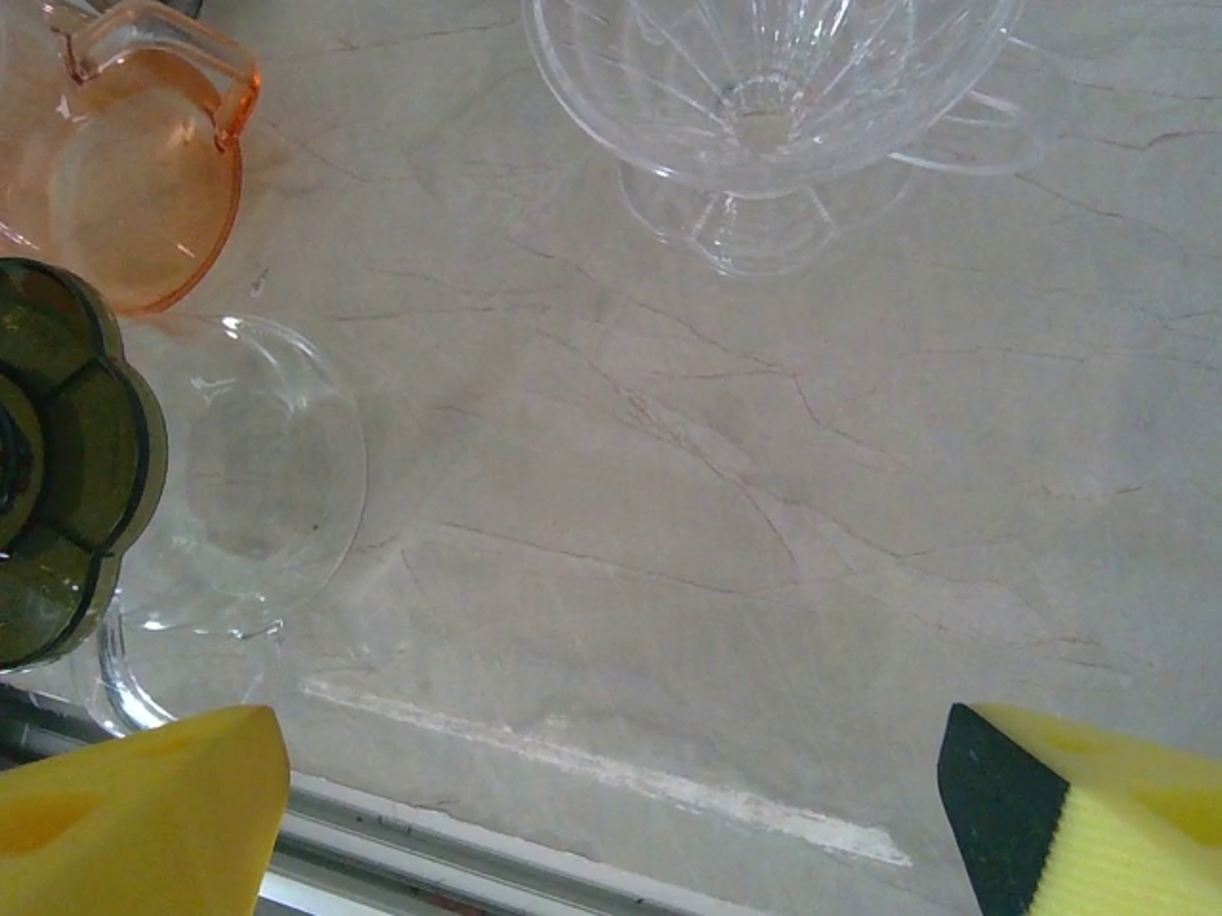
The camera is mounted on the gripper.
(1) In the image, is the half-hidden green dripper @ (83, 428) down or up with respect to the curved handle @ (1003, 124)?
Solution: down
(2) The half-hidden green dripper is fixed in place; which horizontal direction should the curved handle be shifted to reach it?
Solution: left
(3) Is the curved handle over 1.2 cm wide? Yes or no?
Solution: yes
